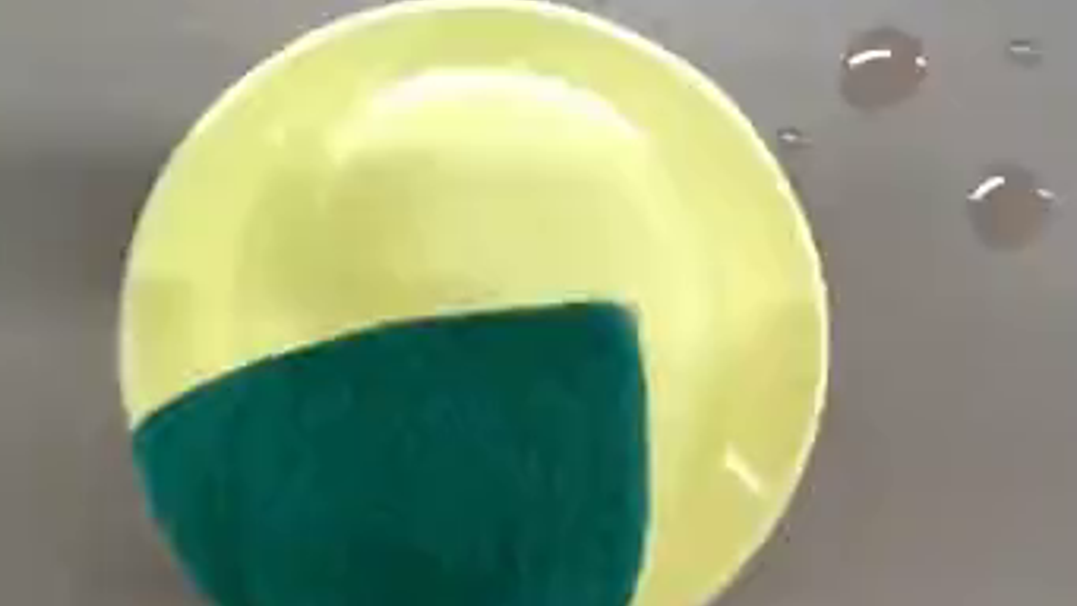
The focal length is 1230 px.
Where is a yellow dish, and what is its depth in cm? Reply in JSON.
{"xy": [434, 156], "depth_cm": 23.3}
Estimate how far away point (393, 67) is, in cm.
20.8
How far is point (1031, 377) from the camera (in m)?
0.26
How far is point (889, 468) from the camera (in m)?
0.26
